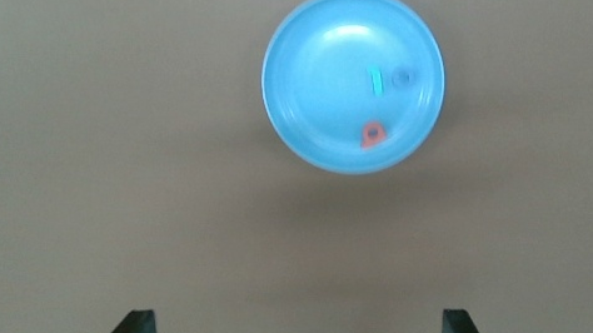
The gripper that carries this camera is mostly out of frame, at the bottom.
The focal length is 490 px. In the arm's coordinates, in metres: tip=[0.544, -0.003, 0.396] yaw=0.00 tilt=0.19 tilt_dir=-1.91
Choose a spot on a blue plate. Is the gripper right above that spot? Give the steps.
Blue plate: at (354, 69)
Spot straight below the gripper: (345, 97)
Gap right in the picture: about 0.011 m
Gap up in the picture: about 0.031 m
Picture right, in the arm's axes = (cos(yaw), sin(yaw)) = (cos(0.00), sin(0.00)) = (1.000, 0.000)
Picture up, in the arm's axes = (-sin(yaw), cos(yaw)) = (0.000, 1.000)
Move = gap right * picture right + gap up * picture up = 0.011 * (1.000, 0.000) + 0.031 * (0.000, 1.000) = (0.011, 0.031) m
Target = tip + move = (0.544, -0.003) + (0.011, 0.031) = (0.555, 0.028) m
Distance to move = sqrt(0.011^2 + 0.031^2) = 0.033 m
Lined up (within 0.02 m)? 0.033 >= 0.02, so no
